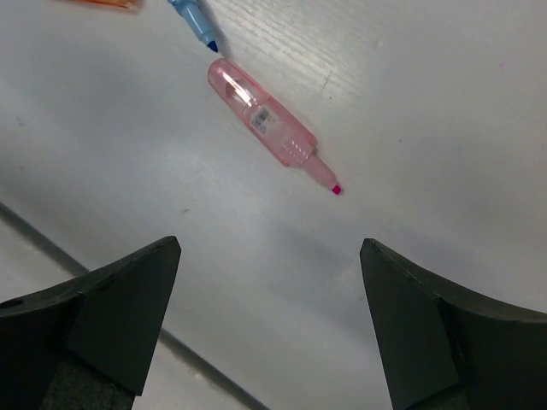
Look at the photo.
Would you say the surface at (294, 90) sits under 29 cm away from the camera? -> Yep
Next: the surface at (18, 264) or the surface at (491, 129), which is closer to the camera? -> The surface at (491, 129)
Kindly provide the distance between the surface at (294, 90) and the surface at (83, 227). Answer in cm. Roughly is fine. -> 22 cm
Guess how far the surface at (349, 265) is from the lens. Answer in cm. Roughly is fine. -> 24 cm
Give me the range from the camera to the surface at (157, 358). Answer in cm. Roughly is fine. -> 30 cm
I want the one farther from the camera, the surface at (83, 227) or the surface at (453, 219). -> The surface at (83, 227)
